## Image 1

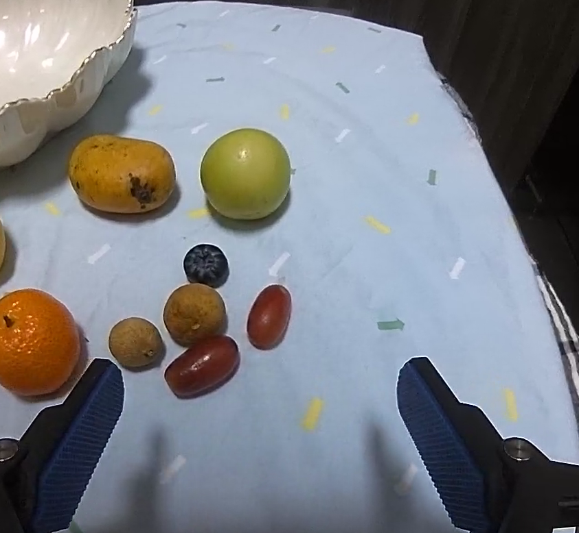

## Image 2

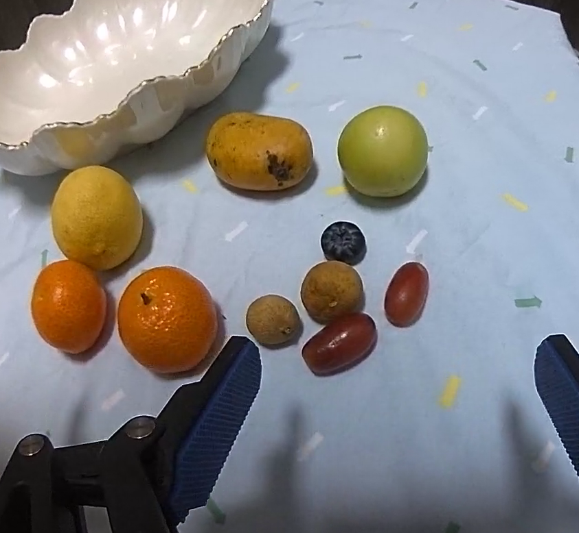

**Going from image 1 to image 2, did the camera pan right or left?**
Left.

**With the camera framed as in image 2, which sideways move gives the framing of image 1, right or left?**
Right.

